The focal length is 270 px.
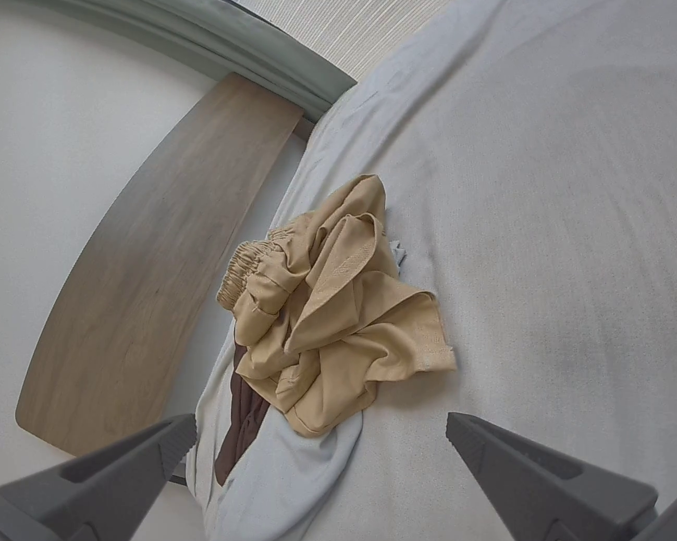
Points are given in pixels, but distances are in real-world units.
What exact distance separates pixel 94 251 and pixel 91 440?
521 millimetres

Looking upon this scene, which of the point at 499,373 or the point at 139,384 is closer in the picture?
the point at 499,373

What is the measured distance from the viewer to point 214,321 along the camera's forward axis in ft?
2.478

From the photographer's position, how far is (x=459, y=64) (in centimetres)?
36.7

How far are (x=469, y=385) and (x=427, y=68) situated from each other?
1.913 feet

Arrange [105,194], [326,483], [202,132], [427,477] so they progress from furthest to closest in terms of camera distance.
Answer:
[202,132]
[105,194]
[326,483]
[427,477]

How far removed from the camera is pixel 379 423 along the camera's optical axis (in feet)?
0.672

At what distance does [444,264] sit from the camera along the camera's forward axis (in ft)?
0.756

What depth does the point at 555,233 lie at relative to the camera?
0.521 feet

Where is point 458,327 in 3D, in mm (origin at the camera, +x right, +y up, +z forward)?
(90, -42, 191)

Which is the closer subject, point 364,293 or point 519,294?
point 519,294

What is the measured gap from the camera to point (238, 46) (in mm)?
850

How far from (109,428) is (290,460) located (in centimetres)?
65.6

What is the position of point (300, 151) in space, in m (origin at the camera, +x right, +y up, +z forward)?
(-0.167, 0.549, 1.179)

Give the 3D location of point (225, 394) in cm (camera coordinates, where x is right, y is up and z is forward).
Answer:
(-23.4, -26.0, 50.2)

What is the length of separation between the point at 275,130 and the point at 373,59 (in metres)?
0.496

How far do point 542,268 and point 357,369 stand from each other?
165mm

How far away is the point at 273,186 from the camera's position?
102.0cm

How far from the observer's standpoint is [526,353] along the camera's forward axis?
0.144 metres

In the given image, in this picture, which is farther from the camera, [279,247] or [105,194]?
[105,194]

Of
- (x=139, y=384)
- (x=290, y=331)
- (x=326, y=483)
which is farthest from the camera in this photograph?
(x=139, y=384)

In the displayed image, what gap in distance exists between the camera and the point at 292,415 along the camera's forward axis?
23.7 centimetres

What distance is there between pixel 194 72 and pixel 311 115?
1.955ft
